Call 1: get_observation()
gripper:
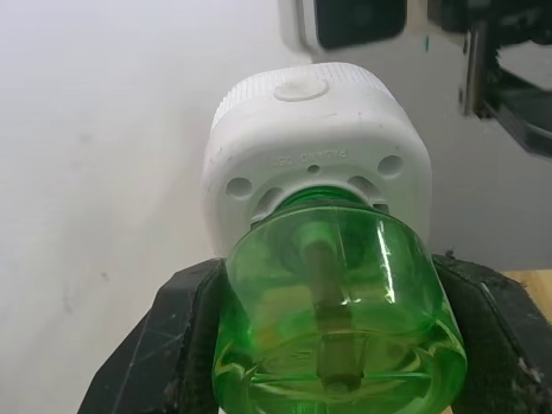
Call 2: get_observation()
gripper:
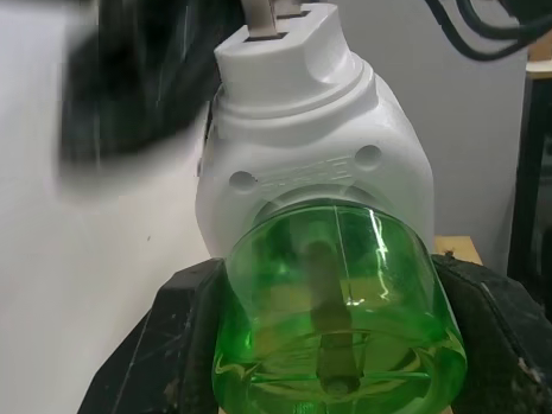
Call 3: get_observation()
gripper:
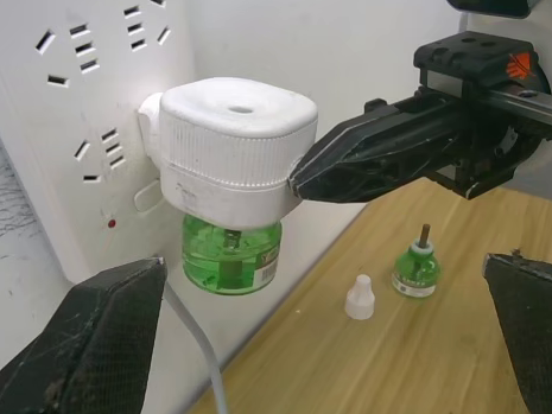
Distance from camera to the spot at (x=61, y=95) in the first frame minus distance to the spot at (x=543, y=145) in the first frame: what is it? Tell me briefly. 10.5 cm more distance.
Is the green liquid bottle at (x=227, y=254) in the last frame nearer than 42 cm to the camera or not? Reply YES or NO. YES
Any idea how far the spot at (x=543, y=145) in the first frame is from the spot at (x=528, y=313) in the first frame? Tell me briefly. Approximately 9.3 cm.
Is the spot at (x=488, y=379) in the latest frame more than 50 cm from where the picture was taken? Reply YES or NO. NO
